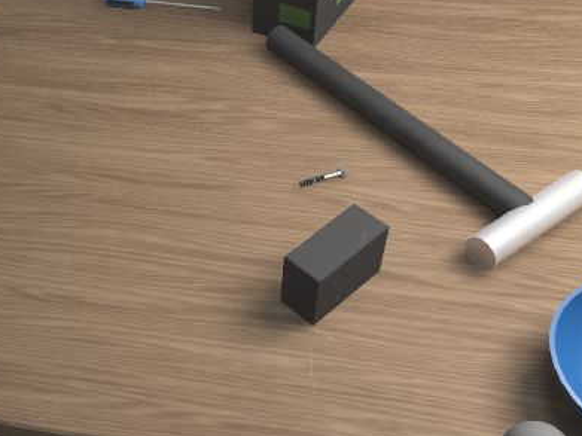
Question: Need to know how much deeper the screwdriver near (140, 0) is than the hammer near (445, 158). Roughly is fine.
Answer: Around 15 centimetres deeper.

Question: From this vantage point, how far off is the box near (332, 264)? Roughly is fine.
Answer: About 57 centimetres.

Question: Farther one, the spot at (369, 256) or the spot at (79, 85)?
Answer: The more distant is the spot at (79, 85).

